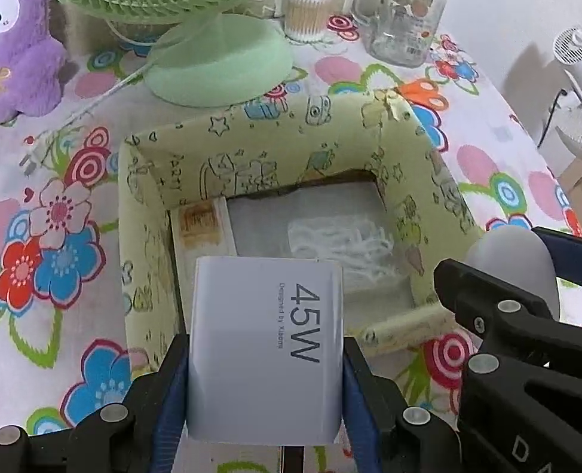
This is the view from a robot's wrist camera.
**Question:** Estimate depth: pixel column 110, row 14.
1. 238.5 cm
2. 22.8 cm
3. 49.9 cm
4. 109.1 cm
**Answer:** 2

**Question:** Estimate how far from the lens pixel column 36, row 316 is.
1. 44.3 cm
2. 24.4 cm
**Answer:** 2

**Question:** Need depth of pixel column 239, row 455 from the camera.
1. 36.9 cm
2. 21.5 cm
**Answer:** 2

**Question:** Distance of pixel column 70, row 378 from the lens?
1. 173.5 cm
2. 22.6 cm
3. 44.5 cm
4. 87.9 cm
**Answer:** 2

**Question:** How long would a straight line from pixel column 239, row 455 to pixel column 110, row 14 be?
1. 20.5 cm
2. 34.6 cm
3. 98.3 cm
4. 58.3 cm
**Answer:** 2

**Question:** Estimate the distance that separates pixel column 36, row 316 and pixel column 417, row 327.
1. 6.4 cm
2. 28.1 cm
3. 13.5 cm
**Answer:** 2

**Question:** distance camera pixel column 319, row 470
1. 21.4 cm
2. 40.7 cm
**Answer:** 1

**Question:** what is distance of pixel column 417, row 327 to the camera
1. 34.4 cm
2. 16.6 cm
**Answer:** 2

